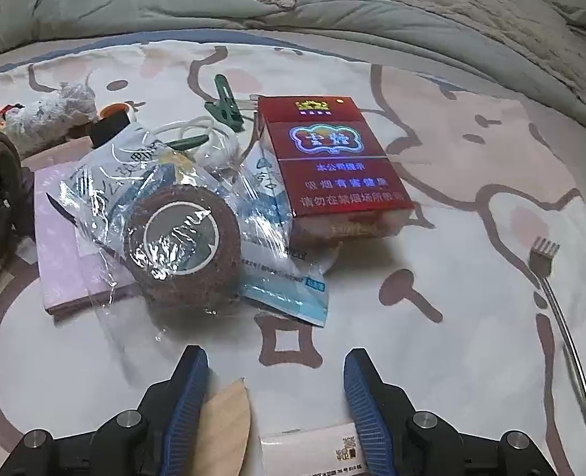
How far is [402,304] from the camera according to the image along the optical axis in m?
0.14

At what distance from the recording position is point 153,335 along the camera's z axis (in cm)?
11.9

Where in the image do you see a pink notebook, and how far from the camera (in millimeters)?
(65, 247), 127 millimeters

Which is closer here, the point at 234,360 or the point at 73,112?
the point at 234,360

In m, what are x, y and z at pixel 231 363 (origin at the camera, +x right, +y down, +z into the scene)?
(-0.023, 0.047, 0.117)

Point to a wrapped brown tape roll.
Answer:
(181,247)

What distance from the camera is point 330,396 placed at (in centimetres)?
11.1

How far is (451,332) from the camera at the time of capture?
0.14 m

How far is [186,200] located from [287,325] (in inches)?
2.50

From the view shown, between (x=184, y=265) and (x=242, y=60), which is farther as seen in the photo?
(x=242, y=60)

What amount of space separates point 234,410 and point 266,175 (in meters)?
0.11

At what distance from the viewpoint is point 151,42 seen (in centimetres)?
31.1

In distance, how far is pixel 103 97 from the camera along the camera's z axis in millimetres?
262

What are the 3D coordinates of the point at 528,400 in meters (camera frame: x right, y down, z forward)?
(0.112, 0.071, 0.112)

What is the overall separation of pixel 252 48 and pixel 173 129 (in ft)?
0.50

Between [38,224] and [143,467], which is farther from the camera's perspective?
[38,224]

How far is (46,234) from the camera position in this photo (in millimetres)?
127

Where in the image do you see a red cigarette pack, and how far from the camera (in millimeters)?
(334, 172), 140 millimeters

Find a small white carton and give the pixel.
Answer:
(312, 456)

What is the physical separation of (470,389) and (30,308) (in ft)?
0.66

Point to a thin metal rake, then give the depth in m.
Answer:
[541,263], 0.174 m

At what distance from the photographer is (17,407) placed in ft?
0.27
